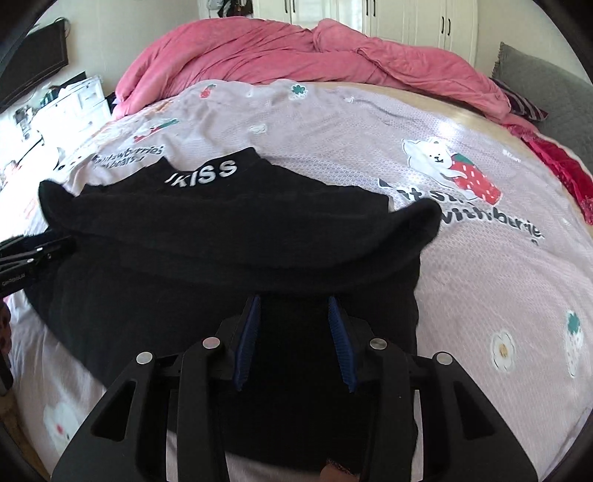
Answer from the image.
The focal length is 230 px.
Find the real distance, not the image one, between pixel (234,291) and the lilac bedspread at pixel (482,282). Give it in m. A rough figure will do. 0.19 m
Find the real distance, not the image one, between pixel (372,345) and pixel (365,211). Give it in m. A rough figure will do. 0.12 m
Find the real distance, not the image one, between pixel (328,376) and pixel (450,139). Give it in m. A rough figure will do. 0.41 m
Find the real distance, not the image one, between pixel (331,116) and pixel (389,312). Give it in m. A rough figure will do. 0.35 m
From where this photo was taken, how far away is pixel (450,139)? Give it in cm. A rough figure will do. 30 cm
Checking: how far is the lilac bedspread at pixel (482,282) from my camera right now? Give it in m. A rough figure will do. 0.14 m
